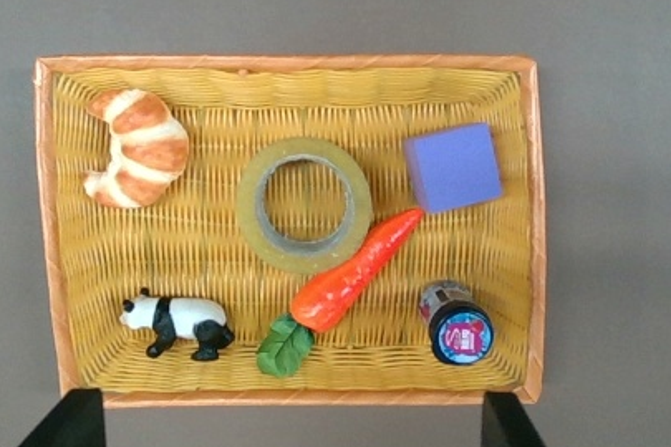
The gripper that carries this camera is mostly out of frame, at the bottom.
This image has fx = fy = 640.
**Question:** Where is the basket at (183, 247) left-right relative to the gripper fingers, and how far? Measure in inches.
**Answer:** left 4.9 in

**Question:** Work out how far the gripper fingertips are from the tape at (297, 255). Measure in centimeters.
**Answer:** approx. 36.2 cm

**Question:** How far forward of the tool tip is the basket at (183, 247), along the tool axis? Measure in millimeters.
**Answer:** approx. 404 mm

